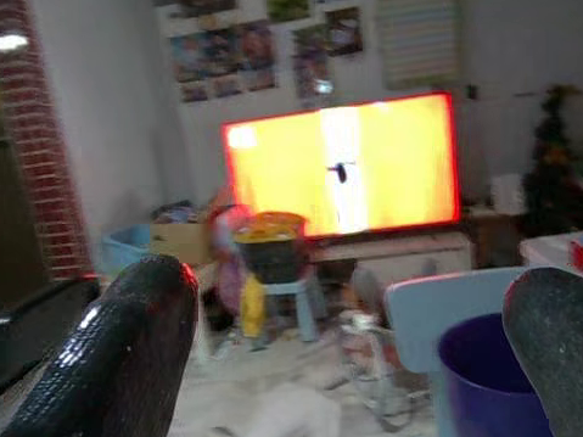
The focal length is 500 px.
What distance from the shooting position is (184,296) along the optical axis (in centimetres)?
9.1

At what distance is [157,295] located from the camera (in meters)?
0.077

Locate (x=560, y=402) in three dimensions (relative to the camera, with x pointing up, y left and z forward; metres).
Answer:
(-0.030, -0.043, 0.076)

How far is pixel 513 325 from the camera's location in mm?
94

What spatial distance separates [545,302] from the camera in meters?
0.086

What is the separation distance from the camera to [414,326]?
0.945 m

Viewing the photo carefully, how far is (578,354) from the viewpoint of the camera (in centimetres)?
7.3

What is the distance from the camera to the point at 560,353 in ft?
0.253

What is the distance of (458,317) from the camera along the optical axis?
93.6 cm

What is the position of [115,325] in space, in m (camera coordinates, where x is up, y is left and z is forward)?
(-0.015, 0.024, 0.069)

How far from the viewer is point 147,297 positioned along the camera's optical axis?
0.245ft

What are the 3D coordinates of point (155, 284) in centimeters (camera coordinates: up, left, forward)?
(-1.0, 2.1, 7.8)
